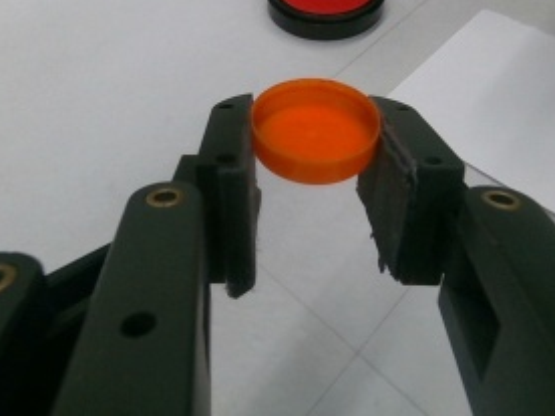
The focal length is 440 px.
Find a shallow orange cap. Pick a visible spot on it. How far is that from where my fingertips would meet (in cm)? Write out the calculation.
Where the fingertips would meet: at (298, 156), depth ~ 10.8 cm
Shallow orange cap: at (316, 133), depth ~ 8.8 cm
Forward = object depth - fingertip depth = 8.8 - 10.8 = -2.0 cm
Right of the fingertips ~ 0.3 cm
Down from the fingertips ~ -0.4 cm
Distance = sqrt(forward**2 + right**2 + down**2) = sqrt((-2.0)**2 + 0.3**2 + (-0.4)**2) = 2.1 cm
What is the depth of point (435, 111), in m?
0.209
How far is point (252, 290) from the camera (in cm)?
16.4
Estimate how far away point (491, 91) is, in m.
0.215
